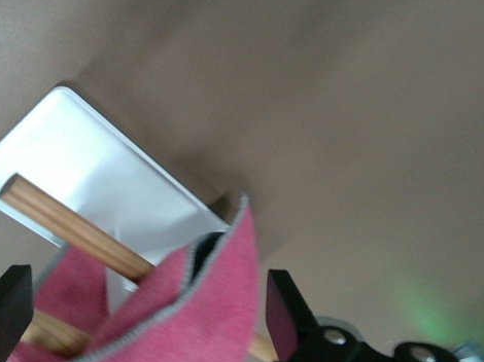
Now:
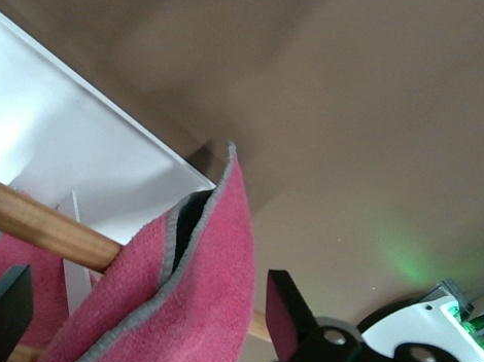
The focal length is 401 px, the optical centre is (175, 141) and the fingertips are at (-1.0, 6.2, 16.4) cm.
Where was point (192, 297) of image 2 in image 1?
[203, 309]
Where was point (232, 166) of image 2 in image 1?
[243, 212]
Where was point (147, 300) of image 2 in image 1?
[169, 304]
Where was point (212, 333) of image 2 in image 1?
[219, 343]
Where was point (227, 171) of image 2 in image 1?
[238, 216]
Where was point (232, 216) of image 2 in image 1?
[239, 252]
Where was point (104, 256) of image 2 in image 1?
[140, 271]
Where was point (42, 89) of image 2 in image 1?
[101, 148]
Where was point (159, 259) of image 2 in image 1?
[179, 276]
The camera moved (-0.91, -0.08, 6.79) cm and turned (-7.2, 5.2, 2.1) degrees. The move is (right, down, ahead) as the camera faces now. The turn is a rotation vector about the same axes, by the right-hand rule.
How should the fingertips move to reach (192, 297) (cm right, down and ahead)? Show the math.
Match in image 1: (203, 309)
Lens distortion: small
Without the rotation = (203, 309) rotated by (7.2, -5.2, -2.1) degrees = (171, 252)
Disparity in y = 252 − 297 = -45 px
Pixels from centre = 252 − 141 = 111 px
Depth = (focal length × move down − pixels from centre × move ahead) / disparity = (401 × (-0.08) − 111 × 6.79) / (-45) = (-32.08 − 753.69) / (-45) = -785.77 / (-45) = 17.5 cm
Right of the camera = (x − centre x) × depth / focal length = (192 − 175) × 17.5 / 401 = 0.7 cm
Down from the camera = (y − centre y) × depth / focal length = (297 − 141) × 17.5 / 401 = 6.8 cm
Offset = (right, down, depth) − fingertips = (0.7, 6.8, 17.5) − (-1.0, 6.2, 16.4) = (1.7, 0.6, 1.1) cm
Between the fingers? maybe
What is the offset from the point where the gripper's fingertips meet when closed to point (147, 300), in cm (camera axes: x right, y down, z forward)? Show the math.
Match in image 1: (169, 304)
Lens distortion: small
Without the rotation = (169, 304) rotated by (7.2, -5.2, -2.1) degrees = (138, 249)
Disparity in y = 249 − 300 = -51 px
Pixels from centre = 249 − 141 = 108 px
Depth = (focal length × move down − pixels from centre × move ahead) / disparity = (401 × (-0.08) − 108 × 6.79) / (-51) = (-32.08 − 733.32) / (-51) = -765.4 / (-51) = 15.0 cm
Right of the camera = (x − centre x) × depth / focal length = (147 − 175) × 15.0 / 401 = -1.0 cm
Down from the camera = (y − centre y) × depth / focal length = (300 − 141) × 15.0 / 401 = 5.9 cm
Offset = (right, down, depth) − fingertips = (-1.0, 5.9, 15.0) − (-1.0, 6.2, 16.4) = (0.0, -0.3, -1.4) cm
Between the fingers? yes
